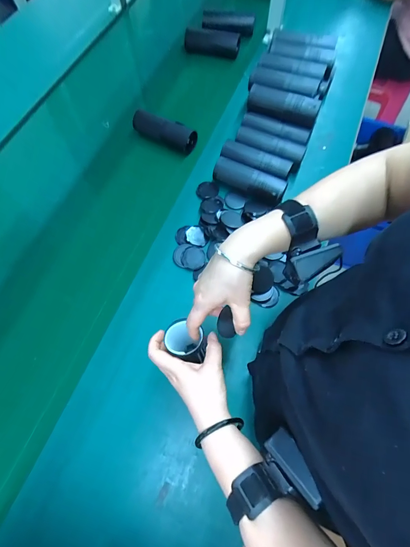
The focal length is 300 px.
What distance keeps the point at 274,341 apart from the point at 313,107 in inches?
22.13

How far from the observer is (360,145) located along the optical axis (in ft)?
4.38

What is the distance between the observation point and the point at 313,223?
340 mm

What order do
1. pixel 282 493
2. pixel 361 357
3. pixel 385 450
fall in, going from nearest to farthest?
pixel 385 450 → pixel 361 357 → pixel 282 493

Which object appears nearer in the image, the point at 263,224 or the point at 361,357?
the point at 361,357

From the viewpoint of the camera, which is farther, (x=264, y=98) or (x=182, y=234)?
(x=264, y=98)

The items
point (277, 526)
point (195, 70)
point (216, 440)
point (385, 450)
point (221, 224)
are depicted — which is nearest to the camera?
point (385, 450)

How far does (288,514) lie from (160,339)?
235 mm

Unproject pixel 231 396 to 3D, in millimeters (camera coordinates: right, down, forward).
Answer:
(46, 214, 515)

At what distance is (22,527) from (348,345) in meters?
0.57

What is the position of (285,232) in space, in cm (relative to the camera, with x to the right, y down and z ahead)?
(9.0, -4.6, 33.5)

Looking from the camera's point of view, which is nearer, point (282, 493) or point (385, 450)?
point (385, 450)

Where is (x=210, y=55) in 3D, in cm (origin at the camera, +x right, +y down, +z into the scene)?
(1.6, -70.3, 95.9)

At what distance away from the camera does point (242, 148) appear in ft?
2.23

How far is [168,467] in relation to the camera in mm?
476

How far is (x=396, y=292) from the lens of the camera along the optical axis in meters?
0.18

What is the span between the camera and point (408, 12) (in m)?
1.18

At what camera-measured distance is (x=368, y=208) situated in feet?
1.14

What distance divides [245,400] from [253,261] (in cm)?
29.6

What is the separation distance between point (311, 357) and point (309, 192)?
0.20m

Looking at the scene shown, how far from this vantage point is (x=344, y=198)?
337mm

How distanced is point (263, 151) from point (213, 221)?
21.4 cm

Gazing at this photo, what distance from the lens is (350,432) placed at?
16.7cm
